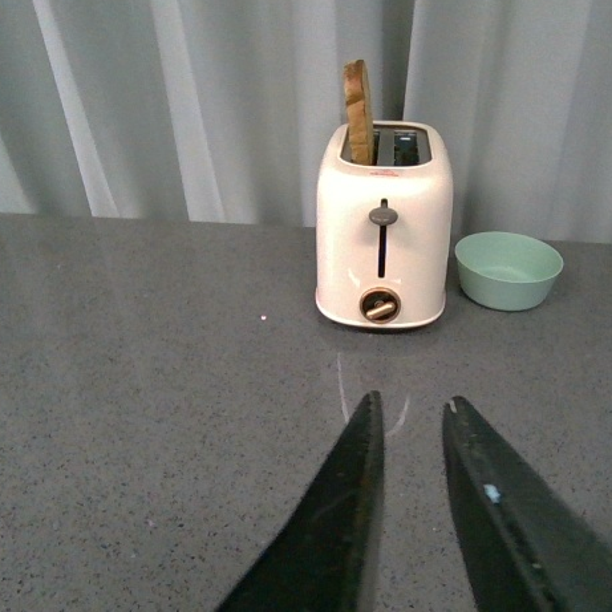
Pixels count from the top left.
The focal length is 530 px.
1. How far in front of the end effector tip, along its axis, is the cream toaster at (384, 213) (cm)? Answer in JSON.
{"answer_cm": 34}
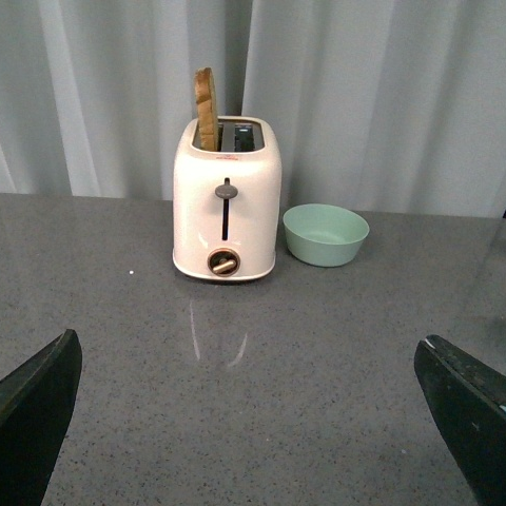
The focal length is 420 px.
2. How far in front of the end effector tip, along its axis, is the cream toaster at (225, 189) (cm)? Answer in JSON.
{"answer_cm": 35}
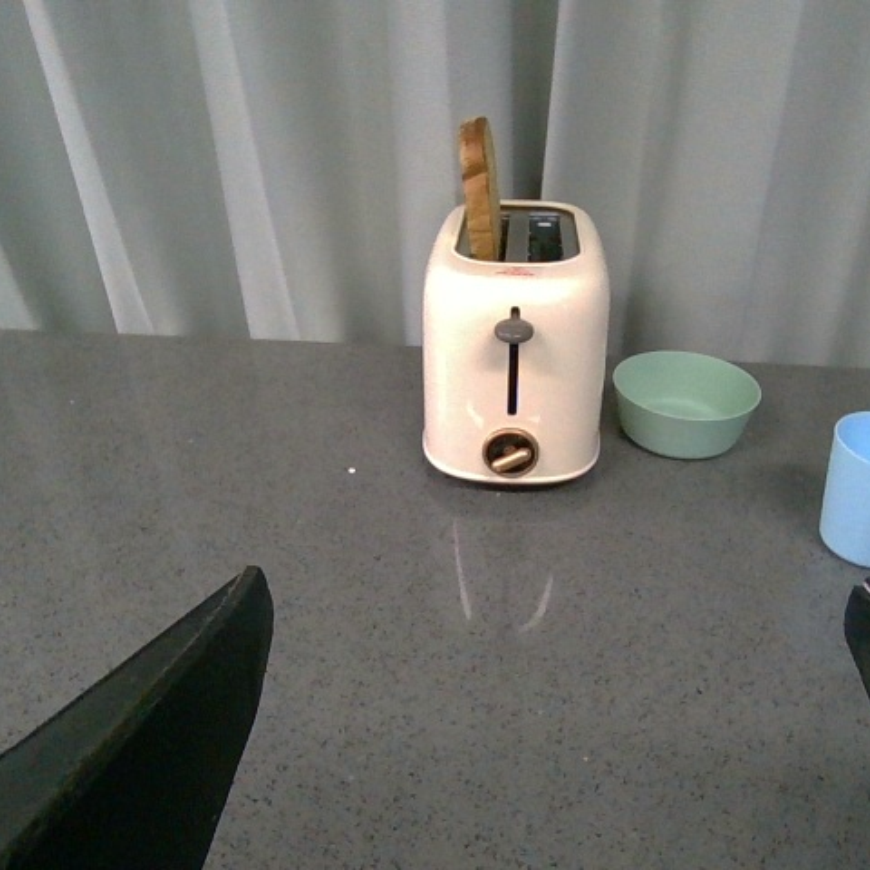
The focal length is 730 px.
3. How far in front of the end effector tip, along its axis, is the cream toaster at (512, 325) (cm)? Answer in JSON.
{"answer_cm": 35}
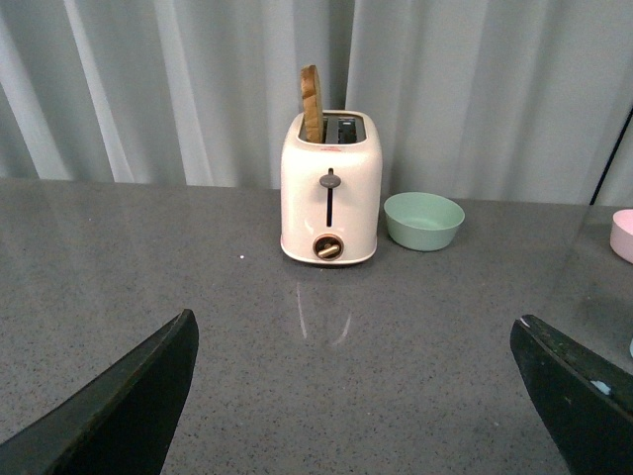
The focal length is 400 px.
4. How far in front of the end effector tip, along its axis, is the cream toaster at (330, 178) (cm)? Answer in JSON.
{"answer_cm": 35}
